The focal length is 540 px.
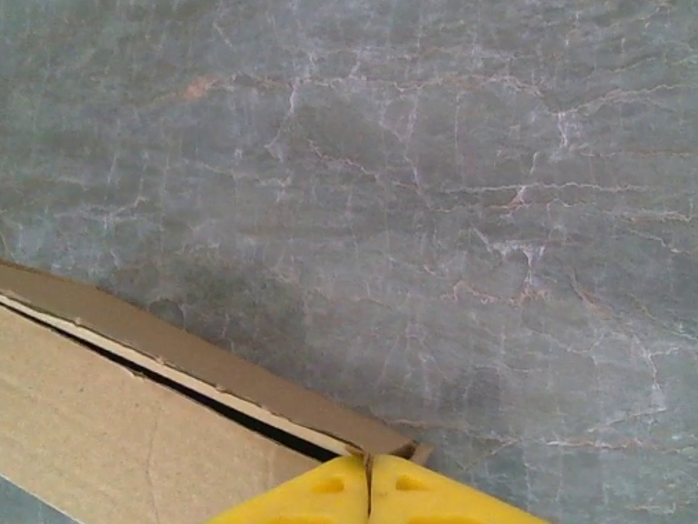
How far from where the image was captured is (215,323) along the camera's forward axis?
0.940ft

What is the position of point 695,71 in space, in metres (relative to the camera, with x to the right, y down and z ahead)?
(0.173, -0.095, 0.263)

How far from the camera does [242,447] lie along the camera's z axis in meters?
0.113

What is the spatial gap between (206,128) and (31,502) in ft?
0.732

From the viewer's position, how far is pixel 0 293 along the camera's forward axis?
0.475 feet

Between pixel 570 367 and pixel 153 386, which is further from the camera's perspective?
pixel 570 367

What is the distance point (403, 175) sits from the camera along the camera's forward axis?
0.283m

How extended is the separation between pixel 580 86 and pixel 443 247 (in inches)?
4.32

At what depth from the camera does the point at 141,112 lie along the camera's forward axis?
329 mm

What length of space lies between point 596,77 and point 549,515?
215 millimetres

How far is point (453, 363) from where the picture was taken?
10.06 inches

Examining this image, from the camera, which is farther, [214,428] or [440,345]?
[440,345]

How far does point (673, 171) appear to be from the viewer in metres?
0.254

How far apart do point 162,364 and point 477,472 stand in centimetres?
16.9

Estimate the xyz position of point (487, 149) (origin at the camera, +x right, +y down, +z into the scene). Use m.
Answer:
(0.071, -0.058, 0.277)

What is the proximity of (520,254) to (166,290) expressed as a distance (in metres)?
0.188

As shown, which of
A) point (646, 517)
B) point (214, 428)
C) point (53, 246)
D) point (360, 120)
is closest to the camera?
point (214, 428)

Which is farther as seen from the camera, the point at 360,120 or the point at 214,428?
the point at 360,120

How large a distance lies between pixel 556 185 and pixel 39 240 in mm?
292

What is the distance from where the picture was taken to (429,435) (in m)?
0.250

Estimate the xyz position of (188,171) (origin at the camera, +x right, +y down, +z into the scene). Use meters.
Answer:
(-0.091, -0.051, 0.312)

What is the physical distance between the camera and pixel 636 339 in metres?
0.240

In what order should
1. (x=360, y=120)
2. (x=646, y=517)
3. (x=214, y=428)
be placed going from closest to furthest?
(x=214, y=428) → (x=646, y=517) → (x=360, y=120)
